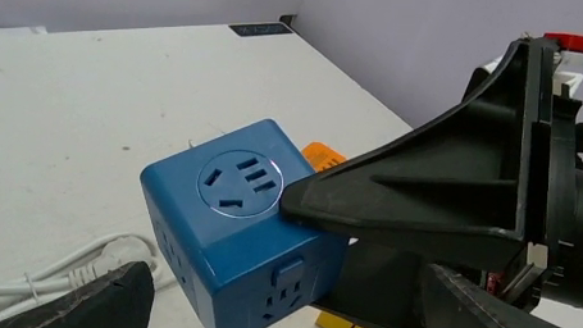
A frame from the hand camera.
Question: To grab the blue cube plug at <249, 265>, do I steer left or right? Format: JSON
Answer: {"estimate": "left"}

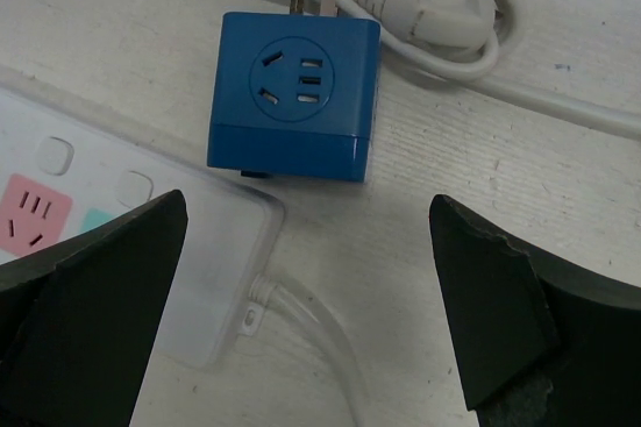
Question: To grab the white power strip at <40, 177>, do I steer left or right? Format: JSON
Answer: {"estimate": "left"}

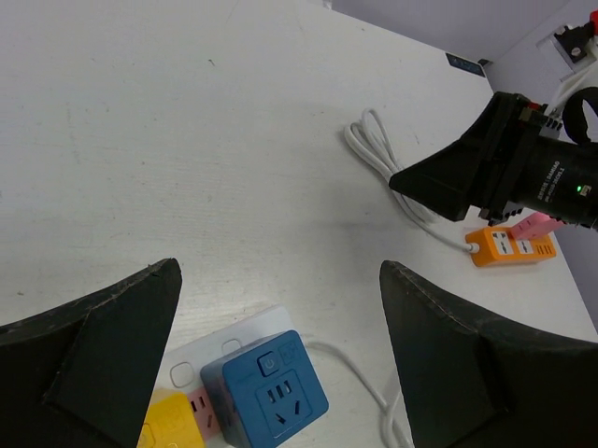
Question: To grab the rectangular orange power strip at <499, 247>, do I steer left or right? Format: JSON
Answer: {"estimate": "right"}

